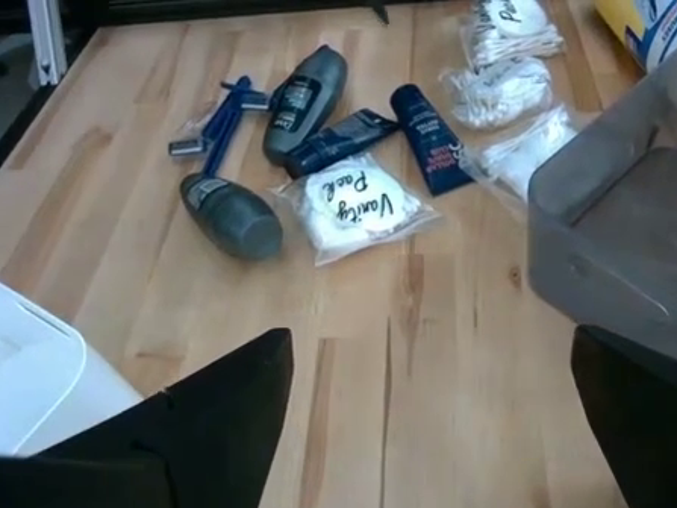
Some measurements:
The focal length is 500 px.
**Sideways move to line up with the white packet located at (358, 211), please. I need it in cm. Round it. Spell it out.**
Left four centimetres

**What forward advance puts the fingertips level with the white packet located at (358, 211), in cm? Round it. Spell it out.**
Twenty-four centimetres

